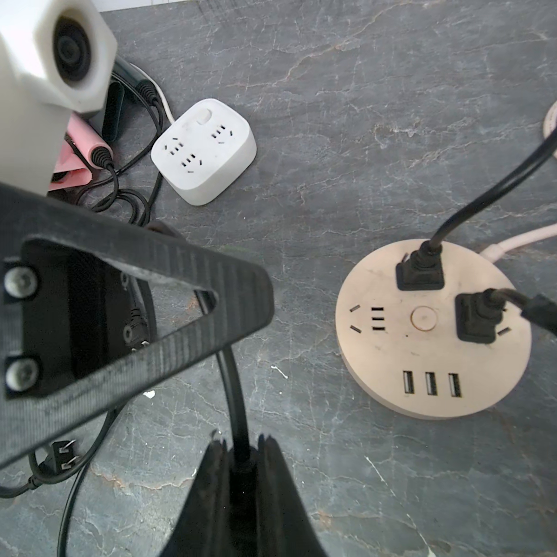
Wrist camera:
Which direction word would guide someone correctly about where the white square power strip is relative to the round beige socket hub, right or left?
left
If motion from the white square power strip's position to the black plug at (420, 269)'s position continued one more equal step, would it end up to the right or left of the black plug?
right
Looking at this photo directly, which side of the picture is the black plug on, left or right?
right
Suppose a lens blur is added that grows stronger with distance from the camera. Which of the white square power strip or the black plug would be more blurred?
the white square power strip
